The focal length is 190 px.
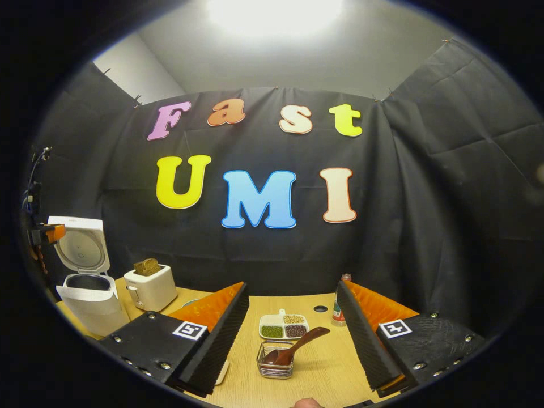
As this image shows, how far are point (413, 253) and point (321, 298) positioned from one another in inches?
18.72

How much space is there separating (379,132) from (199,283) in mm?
1413

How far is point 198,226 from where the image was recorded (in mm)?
841

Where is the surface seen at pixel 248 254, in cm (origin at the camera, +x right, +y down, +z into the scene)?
(-11.3, 26.4, 81.7)

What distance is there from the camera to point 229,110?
0.971m

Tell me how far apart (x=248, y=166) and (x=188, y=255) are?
0.593 meters

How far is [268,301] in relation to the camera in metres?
0.675

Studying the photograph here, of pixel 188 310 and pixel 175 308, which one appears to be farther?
pixel 175 308

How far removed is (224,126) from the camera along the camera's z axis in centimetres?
94.5

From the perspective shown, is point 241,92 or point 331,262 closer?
point 331,262

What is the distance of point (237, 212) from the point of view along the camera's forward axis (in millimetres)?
852

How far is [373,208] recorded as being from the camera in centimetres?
81.0

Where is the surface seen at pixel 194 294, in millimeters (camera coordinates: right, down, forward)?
(-372, 469, 690)

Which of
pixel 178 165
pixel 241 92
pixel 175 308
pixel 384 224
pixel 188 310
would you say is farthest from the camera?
pixel 241 92

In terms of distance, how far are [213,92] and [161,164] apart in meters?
0.661

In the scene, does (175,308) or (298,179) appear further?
(298,179)

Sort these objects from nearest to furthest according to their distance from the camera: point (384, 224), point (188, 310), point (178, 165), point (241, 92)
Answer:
1. point (188, 310)
2. point (384, 224)
3. point (178, 165)
4. point (241, 92)

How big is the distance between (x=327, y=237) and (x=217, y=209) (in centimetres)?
54.6

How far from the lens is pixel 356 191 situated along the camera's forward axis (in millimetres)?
849

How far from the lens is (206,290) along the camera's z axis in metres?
0.786

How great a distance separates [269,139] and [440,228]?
0.970 metres

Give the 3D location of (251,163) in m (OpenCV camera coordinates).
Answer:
(-0.107, -0.232, 0.899)

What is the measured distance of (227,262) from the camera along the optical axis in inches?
31.91
